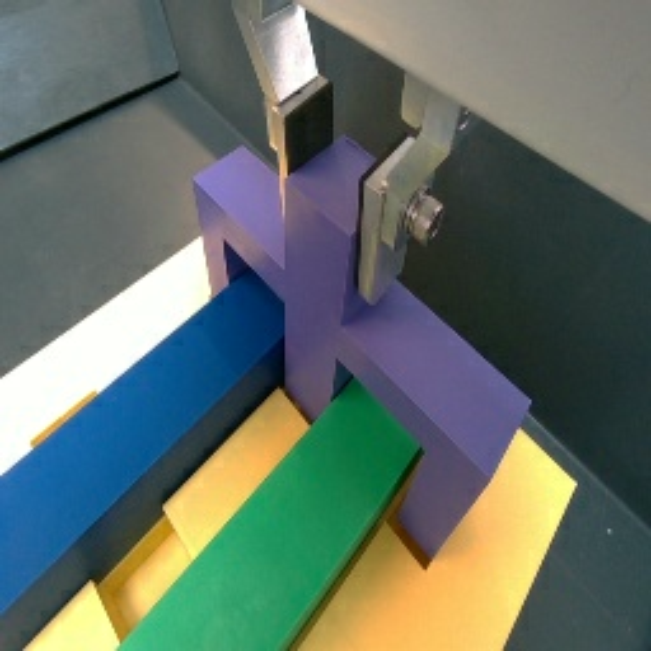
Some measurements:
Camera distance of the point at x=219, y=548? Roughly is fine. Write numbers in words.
Fourteen centimetres.
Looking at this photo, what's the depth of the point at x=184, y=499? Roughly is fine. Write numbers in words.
Eighteen centimetres.
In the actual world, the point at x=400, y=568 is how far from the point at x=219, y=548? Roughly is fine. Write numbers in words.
Eight centimetres.
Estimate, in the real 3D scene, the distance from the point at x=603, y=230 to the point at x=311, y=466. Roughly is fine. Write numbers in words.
Nineteen centimetres.
